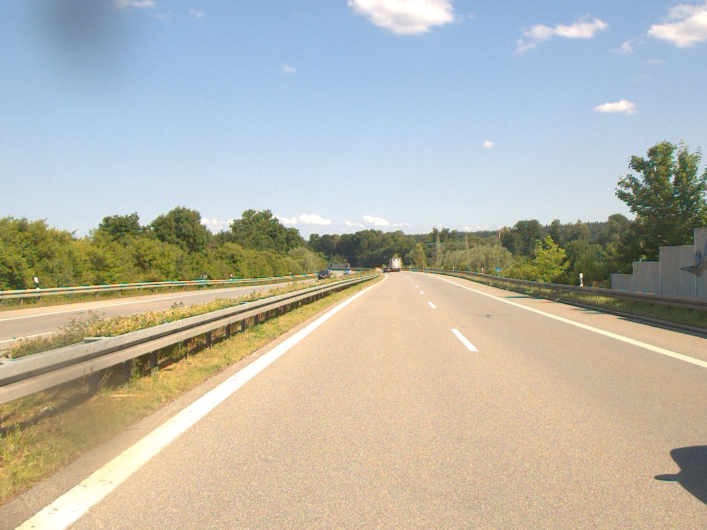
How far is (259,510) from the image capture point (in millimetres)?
5711

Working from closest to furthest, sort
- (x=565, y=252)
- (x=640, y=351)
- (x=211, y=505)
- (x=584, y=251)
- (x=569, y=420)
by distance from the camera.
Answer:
(x=211, y=505) → (x=569, y=420) → (x=640, y=351) → (x=584, y=251) → (x=565, y=252)

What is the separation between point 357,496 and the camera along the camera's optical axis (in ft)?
20.1

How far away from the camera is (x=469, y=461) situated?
7190 mm

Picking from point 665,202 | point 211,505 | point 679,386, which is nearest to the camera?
point 211,505

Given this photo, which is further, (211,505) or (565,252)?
(565,252)

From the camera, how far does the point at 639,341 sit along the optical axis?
1882cm

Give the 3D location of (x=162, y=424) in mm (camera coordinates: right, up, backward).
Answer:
(-1829, -1466, -8892)

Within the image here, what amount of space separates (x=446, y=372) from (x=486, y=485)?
6899mm

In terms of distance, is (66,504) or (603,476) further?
(603,476)

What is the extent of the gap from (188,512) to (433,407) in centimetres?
464

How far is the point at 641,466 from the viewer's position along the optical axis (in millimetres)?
6976

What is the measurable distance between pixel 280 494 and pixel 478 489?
139 centimetres

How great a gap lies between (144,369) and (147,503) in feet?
25.4

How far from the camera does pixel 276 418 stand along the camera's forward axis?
929cm

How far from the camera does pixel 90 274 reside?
193 feet

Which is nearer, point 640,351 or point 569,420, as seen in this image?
point 569,420

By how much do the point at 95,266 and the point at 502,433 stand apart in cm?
5604

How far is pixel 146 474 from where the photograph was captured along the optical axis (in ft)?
22.4

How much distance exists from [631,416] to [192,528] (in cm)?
553

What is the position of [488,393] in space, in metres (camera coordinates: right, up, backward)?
(1.69, -1.53, -11.26)

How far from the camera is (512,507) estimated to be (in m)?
5.80

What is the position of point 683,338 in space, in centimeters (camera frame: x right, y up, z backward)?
(723, -154, -1953)
